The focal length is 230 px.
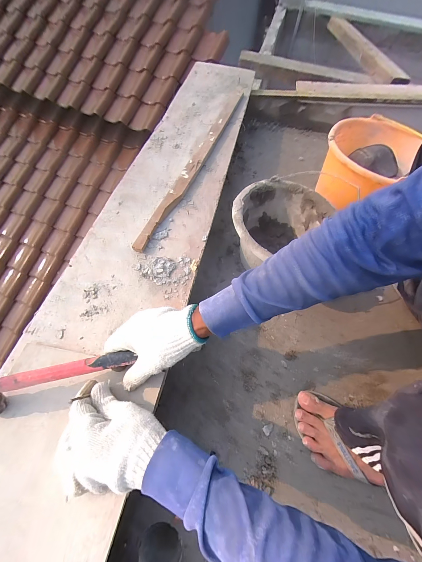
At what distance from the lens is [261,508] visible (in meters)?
0.234

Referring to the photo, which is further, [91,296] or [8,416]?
[91,296]

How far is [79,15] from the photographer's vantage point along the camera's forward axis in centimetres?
148.9

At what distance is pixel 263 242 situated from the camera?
66.8 centimetres

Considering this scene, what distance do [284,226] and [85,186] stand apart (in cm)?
206.0

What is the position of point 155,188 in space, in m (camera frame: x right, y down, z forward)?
(-0.141, -0.235, 0.588)

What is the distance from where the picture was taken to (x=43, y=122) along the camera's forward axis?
2051mm

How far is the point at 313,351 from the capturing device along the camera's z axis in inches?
21.53

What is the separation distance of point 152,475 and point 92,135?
253.7cm

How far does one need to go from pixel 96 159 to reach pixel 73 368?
232.8 centimetres

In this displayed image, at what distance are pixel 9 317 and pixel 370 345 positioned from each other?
255.7cm

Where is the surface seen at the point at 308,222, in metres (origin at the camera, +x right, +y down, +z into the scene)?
(0.259, -0.156, 0.618)

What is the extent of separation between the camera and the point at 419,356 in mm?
550

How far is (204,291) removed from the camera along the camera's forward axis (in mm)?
592

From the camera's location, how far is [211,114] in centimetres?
75.9

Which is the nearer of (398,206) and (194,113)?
(398,206)

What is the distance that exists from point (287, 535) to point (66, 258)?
2.392m

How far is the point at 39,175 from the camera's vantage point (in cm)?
38.5

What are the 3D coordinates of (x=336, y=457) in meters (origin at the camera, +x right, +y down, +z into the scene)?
(0.228, 0.322, 0.422)

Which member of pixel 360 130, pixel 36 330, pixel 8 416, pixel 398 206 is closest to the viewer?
pixel 398 206

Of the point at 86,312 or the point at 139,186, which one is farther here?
the point at 139,186

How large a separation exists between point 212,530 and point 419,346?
0.614 meters

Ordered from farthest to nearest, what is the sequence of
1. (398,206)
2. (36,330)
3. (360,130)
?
1. (360,130)
2. (36,330)
3. (398,206)
